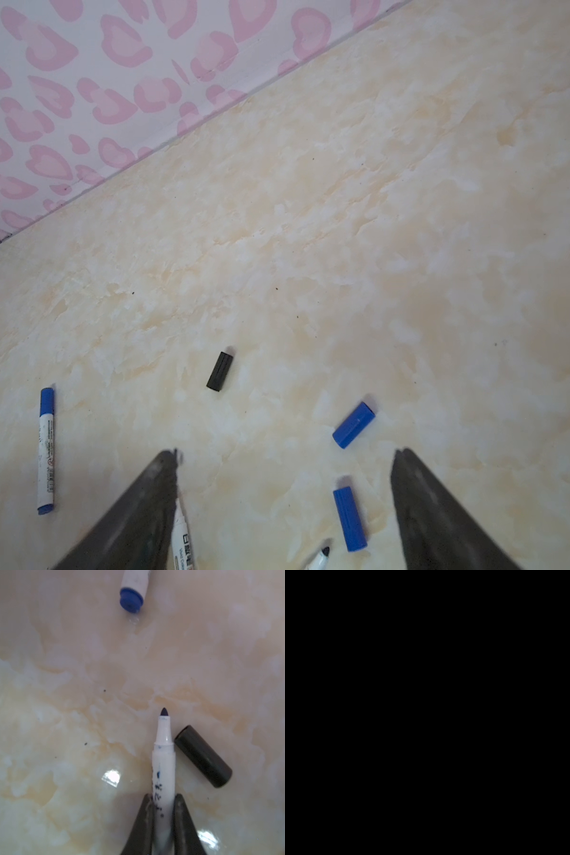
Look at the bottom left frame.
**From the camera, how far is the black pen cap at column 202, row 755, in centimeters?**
It's about 9.0 centimeters away.

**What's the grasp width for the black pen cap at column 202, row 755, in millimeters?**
Roughly 13 millimeters.

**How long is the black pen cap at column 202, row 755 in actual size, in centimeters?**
Best guess, 3.8 centimeters.

